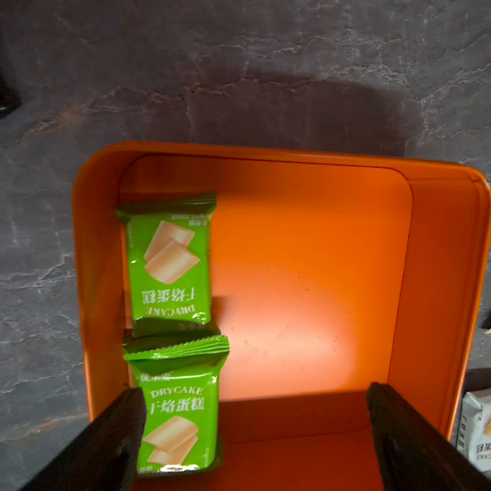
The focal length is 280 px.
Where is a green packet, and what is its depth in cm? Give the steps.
Pixel: (168, 227)
Opposite edges: (166, 200), (172, 333)
Size in pixels = sqrt((172 - 166)**2 + (333 - 200)**2) = 133 px
Actual size ~ 7.0 cm
Distance from the camera = focal length * actual size / size in pixels = 280 * 7.0 / 133 = 14.7 cm
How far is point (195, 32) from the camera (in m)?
0.148
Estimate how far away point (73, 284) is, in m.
0.163
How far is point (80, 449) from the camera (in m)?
0.067
